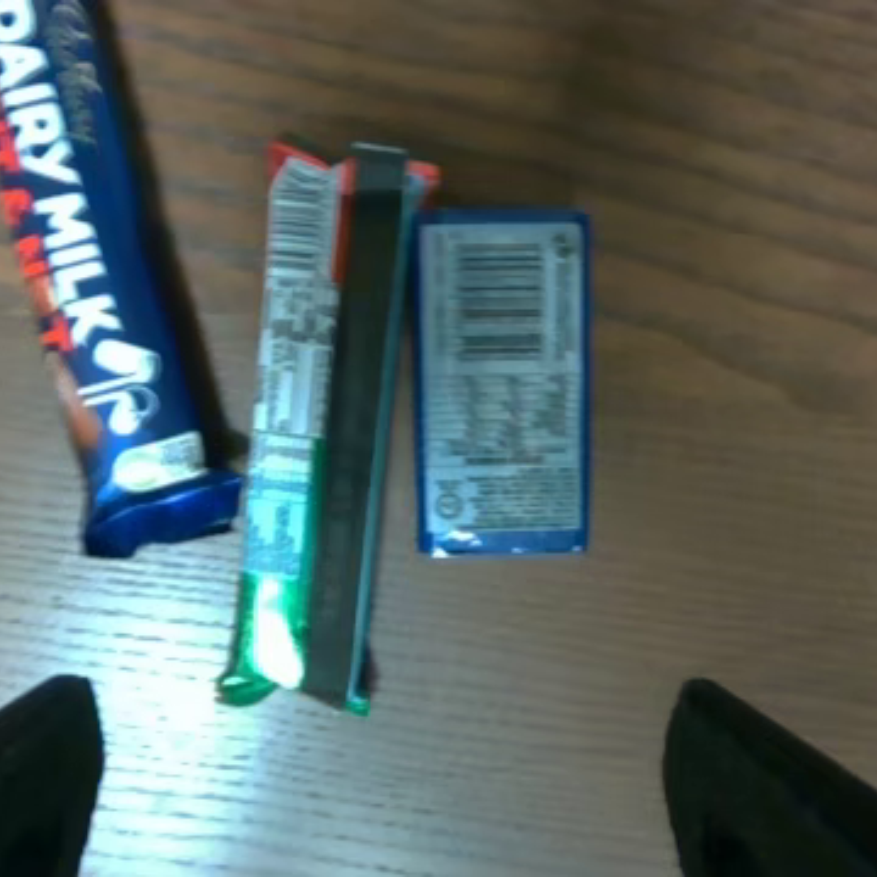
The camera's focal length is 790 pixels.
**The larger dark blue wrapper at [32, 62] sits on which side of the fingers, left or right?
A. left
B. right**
A

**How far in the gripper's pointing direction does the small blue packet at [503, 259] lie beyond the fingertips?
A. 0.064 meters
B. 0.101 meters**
B

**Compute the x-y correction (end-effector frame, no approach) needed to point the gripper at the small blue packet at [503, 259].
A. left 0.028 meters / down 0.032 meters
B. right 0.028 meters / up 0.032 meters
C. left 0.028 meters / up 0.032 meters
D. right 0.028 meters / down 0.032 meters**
B

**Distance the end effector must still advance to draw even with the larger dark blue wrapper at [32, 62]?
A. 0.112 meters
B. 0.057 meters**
A

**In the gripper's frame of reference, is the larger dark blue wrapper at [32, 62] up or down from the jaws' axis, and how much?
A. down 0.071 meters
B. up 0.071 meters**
B

